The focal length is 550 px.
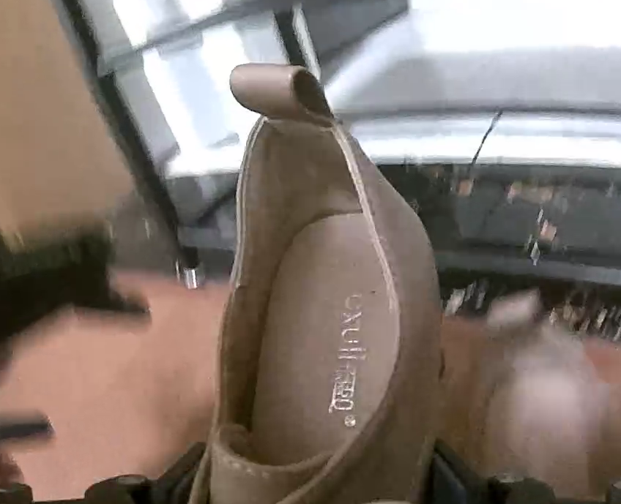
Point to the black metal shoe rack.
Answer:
(536,277)

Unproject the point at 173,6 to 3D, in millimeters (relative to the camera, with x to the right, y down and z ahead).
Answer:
(-216, -399, 796)

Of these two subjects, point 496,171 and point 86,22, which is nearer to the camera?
point 86,22

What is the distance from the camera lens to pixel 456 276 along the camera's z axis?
445 mm

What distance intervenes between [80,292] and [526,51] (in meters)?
0.988

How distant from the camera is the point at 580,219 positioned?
0.457m

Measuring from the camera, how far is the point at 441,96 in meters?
0.851

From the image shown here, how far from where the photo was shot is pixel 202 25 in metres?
0.382

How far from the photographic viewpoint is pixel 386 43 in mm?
1286

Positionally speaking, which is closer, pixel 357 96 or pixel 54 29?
pixel 54 29

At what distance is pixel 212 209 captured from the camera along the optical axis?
590mm

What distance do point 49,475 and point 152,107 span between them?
0.694 m

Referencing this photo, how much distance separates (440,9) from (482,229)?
128.6cm

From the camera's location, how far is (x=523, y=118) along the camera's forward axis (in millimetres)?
669

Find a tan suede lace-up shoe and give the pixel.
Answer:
[337, 343]

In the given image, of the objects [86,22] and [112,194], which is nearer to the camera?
[86,22]

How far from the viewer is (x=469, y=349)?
0.371 metres

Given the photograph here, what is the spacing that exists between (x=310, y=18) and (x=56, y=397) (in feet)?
3.463

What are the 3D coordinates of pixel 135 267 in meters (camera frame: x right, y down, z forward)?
(-0.219, 0.016, 0.661)
